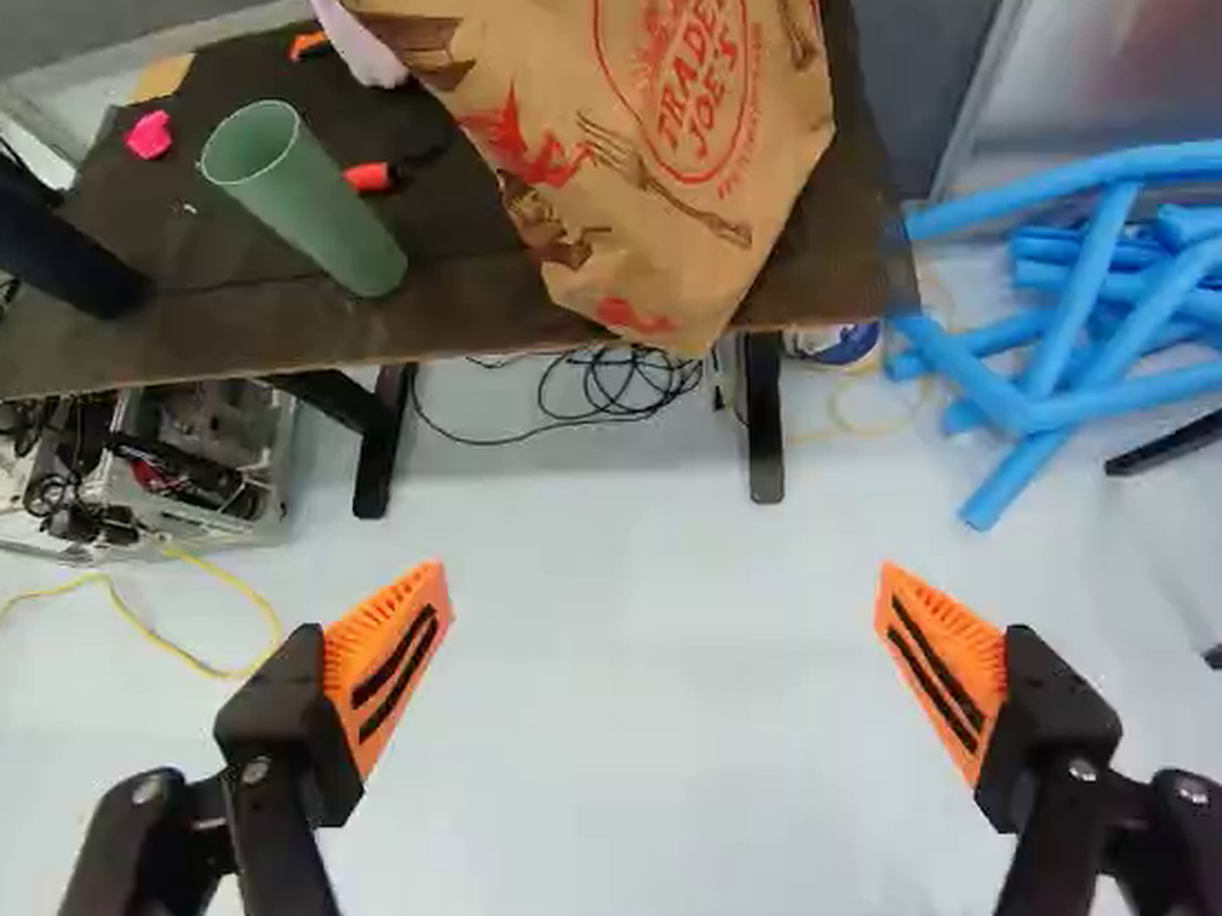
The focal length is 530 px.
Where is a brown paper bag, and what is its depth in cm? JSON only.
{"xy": [626, 60], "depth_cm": 34.0}
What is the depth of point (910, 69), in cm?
90.2
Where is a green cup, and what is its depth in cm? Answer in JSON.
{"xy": [284, 165], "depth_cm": 41.2}
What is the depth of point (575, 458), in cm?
116.9
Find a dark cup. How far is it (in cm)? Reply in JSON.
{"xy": [107, 289], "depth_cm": 58.7}
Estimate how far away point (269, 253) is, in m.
0.607
